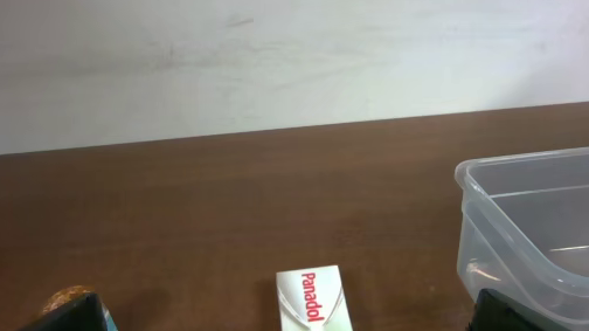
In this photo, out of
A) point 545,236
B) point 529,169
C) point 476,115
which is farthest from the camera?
point 476,115

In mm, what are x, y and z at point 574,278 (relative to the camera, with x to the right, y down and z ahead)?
(141, 57, 189)

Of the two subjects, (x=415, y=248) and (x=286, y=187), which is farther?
(x=286, y=187)

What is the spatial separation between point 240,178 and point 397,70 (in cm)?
29.9

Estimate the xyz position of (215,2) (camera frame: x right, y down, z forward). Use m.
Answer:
(-0.109, -0.224, 0.529)

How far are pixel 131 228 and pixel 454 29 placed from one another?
519 mm

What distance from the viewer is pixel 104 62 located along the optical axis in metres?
0.553

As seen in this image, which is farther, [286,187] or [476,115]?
[476,115]

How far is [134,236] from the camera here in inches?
15.55

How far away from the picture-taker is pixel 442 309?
11.45 inches

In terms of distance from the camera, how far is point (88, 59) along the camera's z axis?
0.549 meters

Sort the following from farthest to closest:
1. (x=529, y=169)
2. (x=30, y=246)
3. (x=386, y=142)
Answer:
(x=386, y=142)
(x=30, y=246)
(x=529, y=169)

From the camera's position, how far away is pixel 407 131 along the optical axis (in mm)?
580

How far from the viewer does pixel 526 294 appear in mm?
217

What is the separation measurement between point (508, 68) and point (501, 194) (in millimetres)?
385

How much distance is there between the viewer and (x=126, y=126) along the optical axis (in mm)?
600

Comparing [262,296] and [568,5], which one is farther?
[568,5]

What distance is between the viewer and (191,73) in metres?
0.569

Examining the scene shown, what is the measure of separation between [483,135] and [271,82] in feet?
1.053

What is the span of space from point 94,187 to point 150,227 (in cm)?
13.8

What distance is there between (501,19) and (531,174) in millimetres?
369

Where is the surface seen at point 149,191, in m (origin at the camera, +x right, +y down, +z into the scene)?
(-0.183, 0.032, 0.474)

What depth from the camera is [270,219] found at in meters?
0.407
